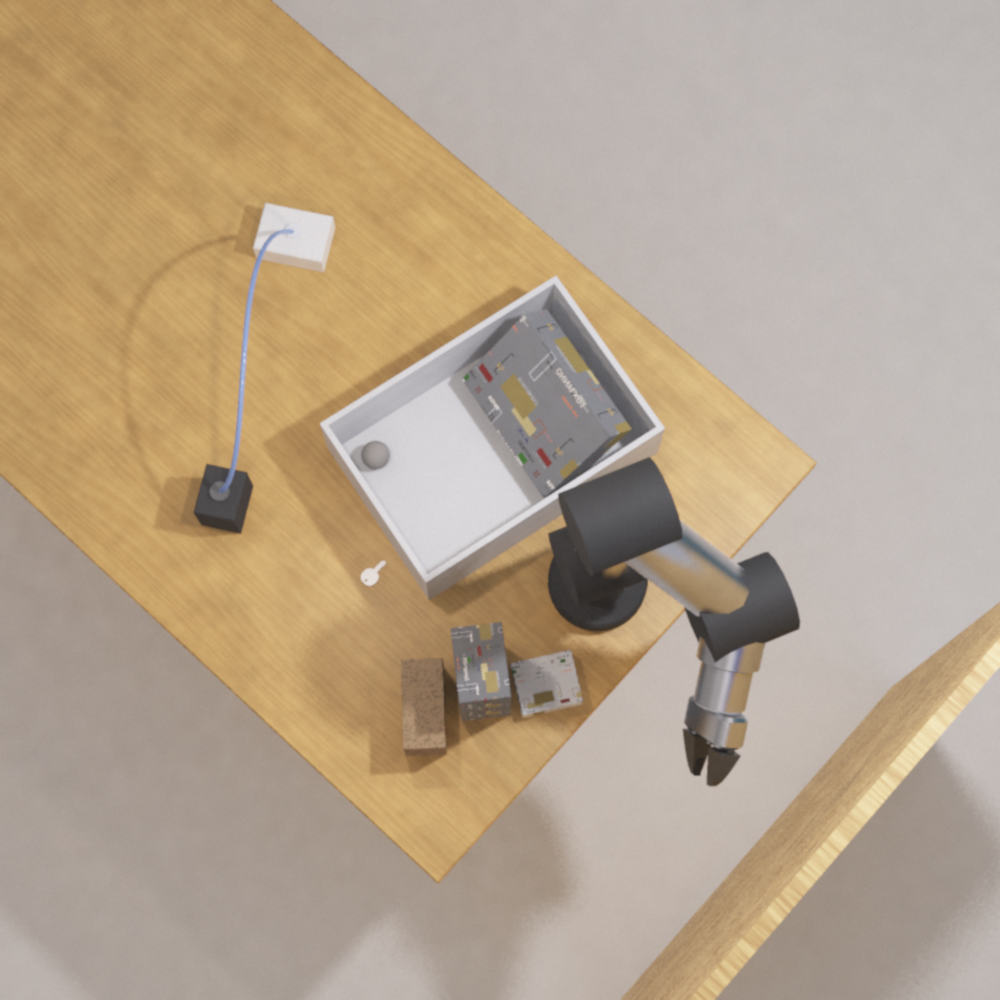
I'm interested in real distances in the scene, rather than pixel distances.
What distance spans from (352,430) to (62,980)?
1.18 meters

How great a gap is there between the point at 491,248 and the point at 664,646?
90.8 centimetres

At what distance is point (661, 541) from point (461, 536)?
52.0 centimetres

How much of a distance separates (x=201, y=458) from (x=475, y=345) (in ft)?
1.36

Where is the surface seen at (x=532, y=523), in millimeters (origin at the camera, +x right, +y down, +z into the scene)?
(44, 32, 2612)

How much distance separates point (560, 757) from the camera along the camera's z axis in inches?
130.95

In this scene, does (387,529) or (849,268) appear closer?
(387,529)

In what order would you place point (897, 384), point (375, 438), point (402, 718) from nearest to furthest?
point (402, 718)
point (375, 438)
point (897, 384)

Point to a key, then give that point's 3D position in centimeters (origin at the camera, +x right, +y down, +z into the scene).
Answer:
(372,574), at (-17.5, 10.2, 265.6)

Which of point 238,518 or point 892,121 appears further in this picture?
point 892,121

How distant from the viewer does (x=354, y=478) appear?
259.7 cm

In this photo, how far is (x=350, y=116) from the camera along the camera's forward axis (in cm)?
282.8

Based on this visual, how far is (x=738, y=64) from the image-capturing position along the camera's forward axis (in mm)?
3647

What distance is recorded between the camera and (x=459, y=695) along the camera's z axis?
2.45m

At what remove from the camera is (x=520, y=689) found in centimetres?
259.2

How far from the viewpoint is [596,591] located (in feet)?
8.01

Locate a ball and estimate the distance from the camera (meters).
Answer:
(375, 455), 2.658 meters

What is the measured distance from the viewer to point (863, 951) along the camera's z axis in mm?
3246

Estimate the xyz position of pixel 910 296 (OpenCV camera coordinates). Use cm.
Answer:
(74.8, -37.1, 353.3)
